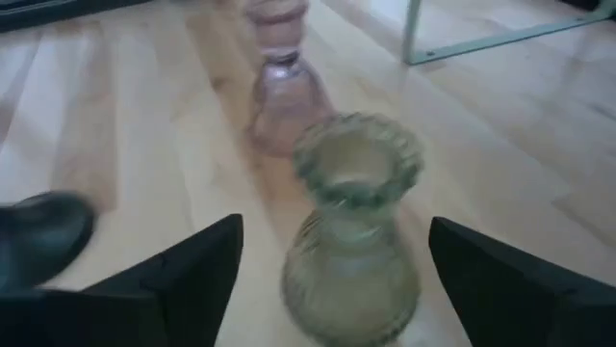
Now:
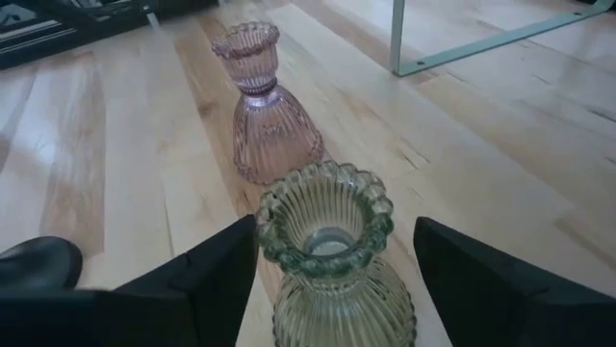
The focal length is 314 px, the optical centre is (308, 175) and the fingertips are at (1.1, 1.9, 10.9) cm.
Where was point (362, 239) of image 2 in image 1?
[390, 181]
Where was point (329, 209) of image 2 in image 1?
[358, 160]
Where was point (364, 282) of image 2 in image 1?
[381, 233]
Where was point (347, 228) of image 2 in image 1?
[374, 178]
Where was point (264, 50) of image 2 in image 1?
[293, 19]
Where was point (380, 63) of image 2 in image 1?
[392, 52]
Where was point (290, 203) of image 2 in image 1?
[322, 149]
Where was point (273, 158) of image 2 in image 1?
[289, 132]
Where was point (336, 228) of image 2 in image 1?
[364, 180]
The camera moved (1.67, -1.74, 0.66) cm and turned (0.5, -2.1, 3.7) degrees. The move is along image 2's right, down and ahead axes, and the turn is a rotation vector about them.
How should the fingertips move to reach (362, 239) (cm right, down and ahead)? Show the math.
Same point in image 1: (390, 181)
Lens distortion: small
Without the rotation = (390, 181) rotated by (-0.5, 2.1, -3.7) degrees = (403, 178)
Shift in y = 178 - 239 = -61 px
Pixels from centre = 178 - 175 = 3 px
Depth = (focal length × move down - pixels from centre × move ahead) / shift = (314 × (-1.74) - 3 × 0.66) / (-61) = (-546.36 - 1.98) / (-61) = -548.34 / (-61) = 9.0 cm
Right of the camera = (x - centre x) × depth / focal length = (362 - 308) × 9.0 / 314 = 1.5 cm
Down from the camera = (y - centre y) × depth / focal length = (239 - 175) × 9.0 / 314 = 1.8 cm
From the fingertips = (right, down, depth) - fingertips = (1.5, 1.8, 9.0) - (1.1, 1.9, 10.9) = (0.4, -0.1, -1.9) cm
Is that point where the fingertips would close? yes
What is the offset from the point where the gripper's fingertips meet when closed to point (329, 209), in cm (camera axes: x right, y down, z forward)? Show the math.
Same point in image 1: (358, 160)
Lens distortion: small
Without the rotation = (358, 160) rotated by (-0.5, 2.1, -3.7) degrees = (369, 159)
Shift in y = 159 - 209 = -50 px
Pixels from centre = 159 - 175 = -16 px
Depth = (focal length × move down - pixels from centre × move ahead) / shift = (314 × (-1.74) - (-16) × 0.66) / (-50) = (-546.36 - (-10.56)) / (-50) = -535.8 / (-50) = 10.7 cm
Right of the camera = (x - centre x) × depth / focal length = (329 - 308) × 10.7 / 314 = 0.7 cm
Down from the camera = (y - centre y) × depth / focal length = (209 - 175) × 10.7 / 314 = 1.2 cm
From the fingertips = (right, down, depth) - fingertips = (0.7, 1.2, 10.7) - (1.1, 1.9, 10.9) = (-0.4, -0.7, -0.2) cm
Is that point where the fingertips would close? yes
